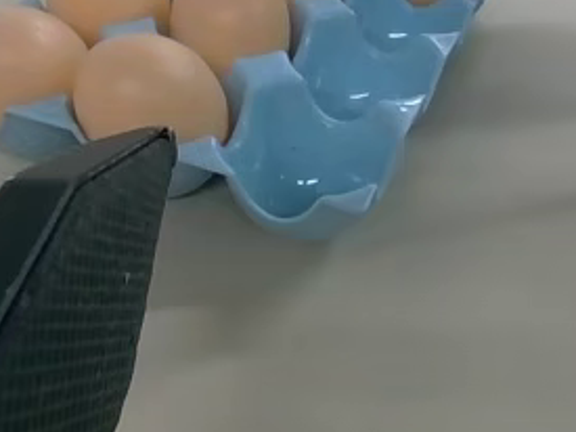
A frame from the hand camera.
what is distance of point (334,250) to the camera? Around 24.2cm.
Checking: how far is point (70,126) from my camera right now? Around 23.4cm.
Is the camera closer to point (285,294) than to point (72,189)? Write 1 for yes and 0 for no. 0
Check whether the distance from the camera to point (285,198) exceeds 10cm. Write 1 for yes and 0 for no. 1
